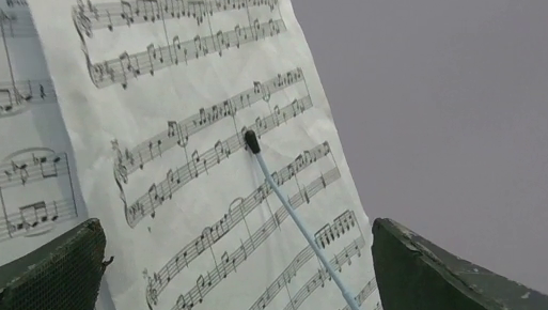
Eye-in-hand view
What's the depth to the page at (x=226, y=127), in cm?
Somewhere near 24.0cm.
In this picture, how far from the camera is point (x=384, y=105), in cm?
The depth is 60.4cm.
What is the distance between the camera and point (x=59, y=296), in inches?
Close to 4.2in.
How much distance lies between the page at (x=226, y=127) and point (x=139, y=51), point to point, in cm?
Around 6.6cm, point to point.
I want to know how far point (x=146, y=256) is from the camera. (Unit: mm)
I'd say 183mm.
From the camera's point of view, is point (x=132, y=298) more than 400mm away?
no
